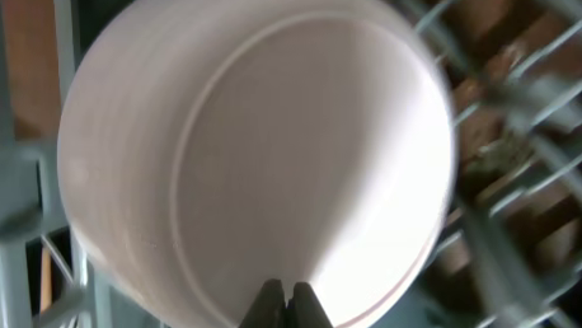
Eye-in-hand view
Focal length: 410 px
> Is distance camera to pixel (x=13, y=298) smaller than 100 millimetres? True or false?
false
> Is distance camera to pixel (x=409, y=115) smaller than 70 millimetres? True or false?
false
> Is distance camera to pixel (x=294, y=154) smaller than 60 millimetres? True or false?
false
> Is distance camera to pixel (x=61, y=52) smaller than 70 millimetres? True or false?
false
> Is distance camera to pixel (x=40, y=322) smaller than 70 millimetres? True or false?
false
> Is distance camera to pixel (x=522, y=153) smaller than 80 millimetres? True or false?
false
